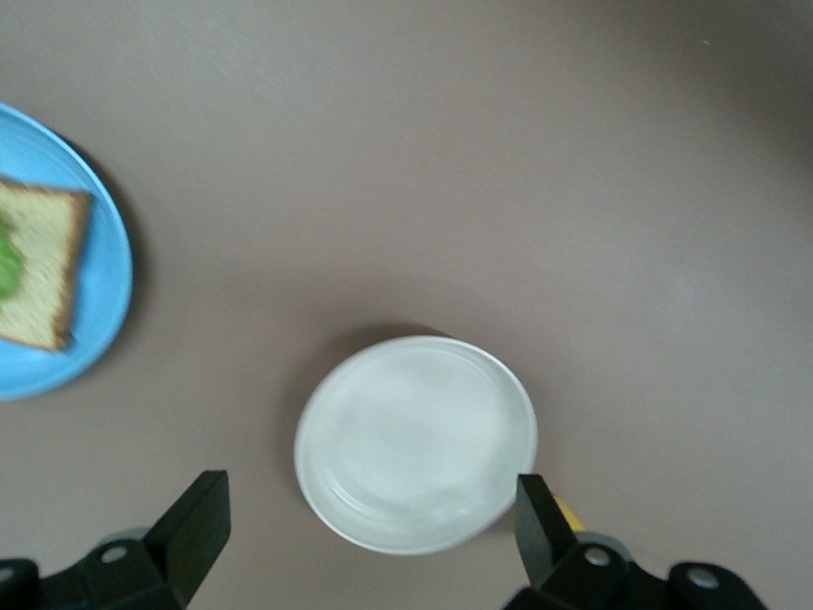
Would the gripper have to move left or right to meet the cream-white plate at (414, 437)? right
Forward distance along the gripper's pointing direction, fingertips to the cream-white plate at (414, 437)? 24.9 cm
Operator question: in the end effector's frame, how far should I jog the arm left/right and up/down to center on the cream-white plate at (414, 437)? right by 1.7 cm; down by 8.1 cm
